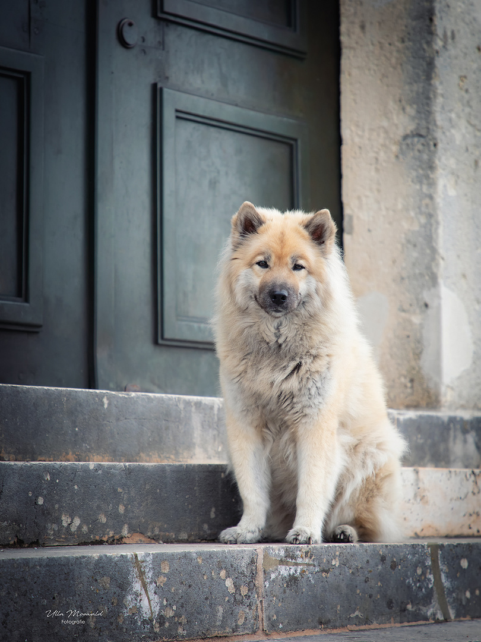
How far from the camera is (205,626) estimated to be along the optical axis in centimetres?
207

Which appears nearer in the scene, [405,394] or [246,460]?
[246,460]

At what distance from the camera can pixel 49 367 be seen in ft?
11.2

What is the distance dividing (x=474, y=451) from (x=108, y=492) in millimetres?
2546

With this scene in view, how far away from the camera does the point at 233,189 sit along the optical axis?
421cm

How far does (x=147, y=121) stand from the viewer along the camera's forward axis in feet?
12.6

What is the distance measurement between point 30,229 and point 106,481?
1.57 meters

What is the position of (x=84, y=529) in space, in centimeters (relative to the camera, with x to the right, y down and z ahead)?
(-57, 76, 235)

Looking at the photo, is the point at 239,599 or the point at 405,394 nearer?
the point at 239,599

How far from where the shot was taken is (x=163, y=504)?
2.57 m

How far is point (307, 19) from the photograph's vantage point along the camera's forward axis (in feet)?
14.6

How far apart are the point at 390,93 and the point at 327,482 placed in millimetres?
2884

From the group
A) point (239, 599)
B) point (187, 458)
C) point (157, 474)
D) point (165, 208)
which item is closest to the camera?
point (239, 599)

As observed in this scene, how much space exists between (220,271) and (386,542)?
1422 millimetres

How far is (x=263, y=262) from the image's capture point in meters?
2.71

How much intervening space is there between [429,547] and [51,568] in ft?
5.33

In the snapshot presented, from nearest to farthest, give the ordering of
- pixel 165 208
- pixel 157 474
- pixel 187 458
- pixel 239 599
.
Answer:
pixel 239 599 < pixel 157 474 < pixel 187 458 < pixel 165 208

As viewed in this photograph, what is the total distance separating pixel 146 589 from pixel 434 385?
2.71 m

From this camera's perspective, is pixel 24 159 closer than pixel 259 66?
Yes

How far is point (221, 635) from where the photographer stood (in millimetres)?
2111

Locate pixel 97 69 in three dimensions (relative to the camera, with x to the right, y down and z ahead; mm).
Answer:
(-812, -1427, 3641)

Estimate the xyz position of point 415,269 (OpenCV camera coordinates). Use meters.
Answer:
(1.17, -0.34, 4.27)

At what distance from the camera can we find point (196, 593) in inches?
81.7
